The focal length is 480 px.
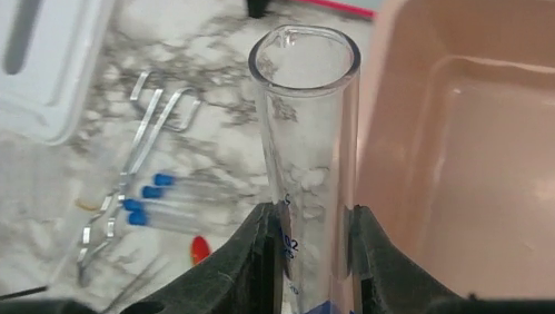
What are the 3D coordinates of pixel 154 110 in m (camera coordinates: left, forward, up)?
(0.123, 0.507, 0.047)

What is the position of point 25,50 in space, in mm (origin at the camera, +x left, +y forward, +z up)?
(281, 575, 120)

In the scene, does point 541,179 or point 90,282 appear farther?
point 90,282

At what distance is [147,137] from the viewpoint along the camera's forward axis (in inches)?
19.98

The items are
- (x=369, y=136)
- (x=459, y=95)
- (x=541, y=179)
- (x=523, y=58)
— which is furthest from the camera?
(x=459, y=95)

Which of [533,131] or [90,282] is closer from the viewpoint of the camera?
[533,131]

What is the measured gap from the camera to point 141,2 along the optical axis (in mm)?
528

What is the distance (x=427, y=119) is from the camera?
1.209 ft

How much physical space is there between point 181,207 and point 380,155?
256 mm

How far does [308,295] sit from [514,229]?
0.888ft

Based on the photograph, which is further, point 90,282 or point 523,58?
point 90,282

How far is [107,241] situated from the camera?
20.41 inches

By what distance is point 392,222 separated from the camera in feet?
1.14

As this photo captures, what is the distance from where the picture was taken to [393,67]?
0.27m

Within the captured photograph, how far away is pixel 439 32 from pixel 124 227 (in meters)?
0.37

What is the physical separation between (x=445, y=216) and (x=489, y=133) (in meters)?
0.07

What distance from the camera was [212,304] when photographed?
0.247 feet

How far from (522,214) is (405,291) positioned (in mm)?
310

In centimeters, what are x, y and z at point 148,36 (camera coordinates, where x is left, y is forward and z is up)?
(13.2, 52.0, 12.6)

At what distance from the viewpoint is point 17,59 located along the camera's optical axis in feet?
1.90

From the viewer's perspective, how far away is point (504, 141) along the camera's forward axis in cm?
35.2

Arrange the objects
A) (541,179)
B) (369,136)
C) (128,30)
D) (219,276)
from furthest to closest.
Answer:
(128,30) > (541,179) > (369,136) > (219,276)

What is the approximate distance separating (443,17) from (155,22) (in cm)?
33.5
